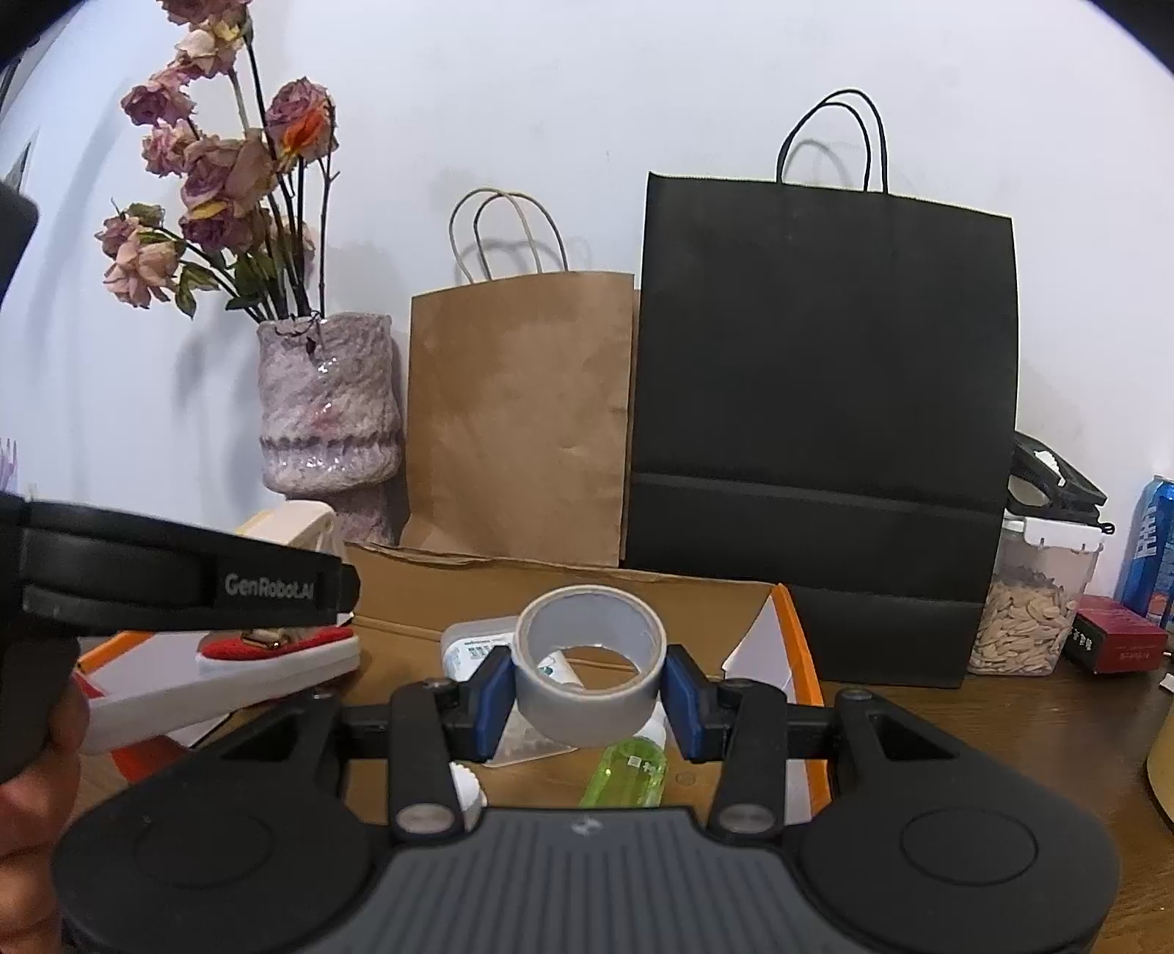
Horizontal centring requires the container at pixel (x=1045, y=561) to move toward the left.
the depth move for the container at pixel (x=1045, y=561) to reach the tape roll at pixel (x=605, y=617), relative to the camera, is closer
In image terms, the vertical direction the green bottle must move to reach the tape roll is up.
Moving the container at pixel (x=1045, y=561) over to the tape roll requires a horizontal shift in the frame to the left.
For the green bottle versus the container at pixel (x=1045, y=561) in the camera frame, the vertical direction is down.
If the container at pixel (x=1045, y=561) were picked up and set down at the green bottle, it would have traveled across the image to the left.
